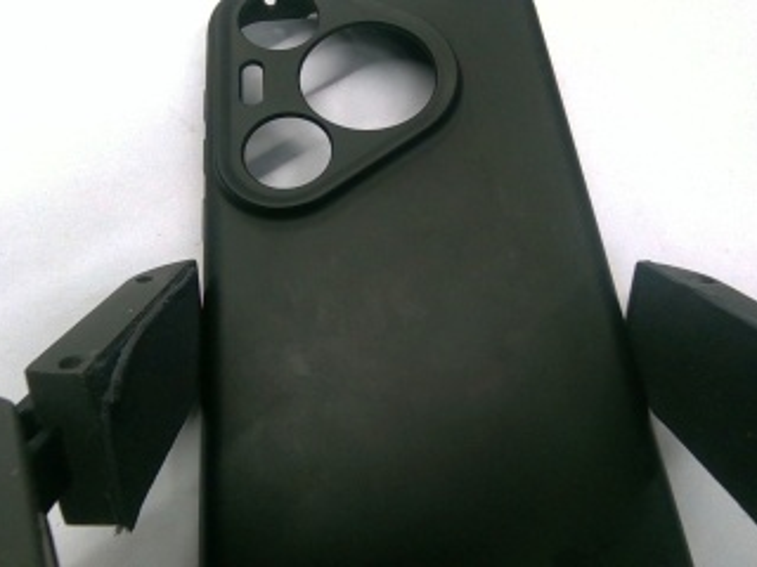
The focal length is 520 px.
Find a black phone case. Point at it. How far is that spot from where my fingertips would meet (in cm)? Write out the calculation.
Where the fingertips would meet: pixel (405, 292), depth ~ 11.2 cm
Black phone case: pixel (426, 433), depth ~ 7.9 cm
Ahead = object depth - fingertip depth = 7.9 - 11.2 = -3.3 cm
Right of the fingertips ~ 0.0 cm
Down from the fingertips ~ 2.1 cm
Distance = sqrt(ahead**2 + right**2 + down**2) = sqrt((-3.3)**2 + 0.0**2 + 2.1**2) = 3.9 cm
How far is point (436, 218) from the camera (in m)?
0.101
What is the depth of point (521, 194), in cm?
10.3
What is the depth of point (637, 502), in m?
0.075
